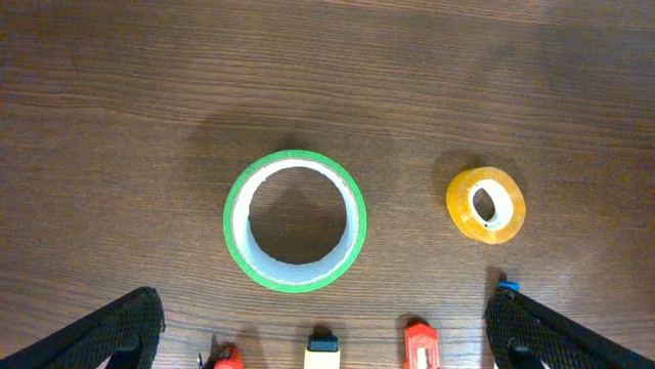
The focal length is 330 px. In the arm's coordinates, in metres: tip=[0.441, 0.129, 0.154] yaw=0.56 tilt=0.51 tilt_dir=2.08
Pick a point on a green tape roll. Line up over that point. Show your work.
Green tape roll: at (285, 277)
Where the gripper would land: (320, 240)
Gap right in the picture: about -0.023 m
Gap up in the picture: about -0.020 m
Picture right, in the arm's axes = (cos(yaw), sin(yaw)) = (cos(0.56), sin(0.56)) = (0.847, 0.531)
Picture up, in the arm's axes = (-sin(yaw), cos(yaw)) = (-0.531, 0.847)
Move = gap right * picture right + gap up * picture up = -0.023 * (0.847, 0.531) + (-0.020) * (-0.531, 0.847) = (-0.009, -0.029) m
Target = tip + move = (0.441, 0.129) + (-0.009, -0.029) = (0.432, 0.100) m
Length of the move = sqrt((-0.009)^2 + (-0.029)^2) = 0.030 m
Lined up already (within 0.02 m)? 0.030 >= 0.02, so no
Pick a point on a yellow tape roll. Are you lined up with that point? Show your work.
Yellow tape roll: at (494, 231)
Where the gripper would land: (320, 240)
Gap right in the picture: about 0.130 m
Gap up in the picture: about 0.008 m
Picture right, in the arm's axes = (cos(yaw), sin(yaw)) = (cos(0.56), sin(0.56)) = (0.847, 0.531)
Picture up, in the arm's axes = (-sin(yaw), cos(yaw)) = (-0.531, 0.847)
Move = gap right * picture right + gap up * picture up = 0.130 * (0.847, 0.531) + 0.008 * (-0.531, 0.847) = (0.106, 0.076) m
Target = tip + move = (0.441, 0.129) + (0.106, 0.076) = (0.547, 0.205) m
Length of the move = sqrt(0.106^2 + 0.076^2) = 0.130 m
Lined up (within 0.02 m)? 0.130 >= 0.02, so no
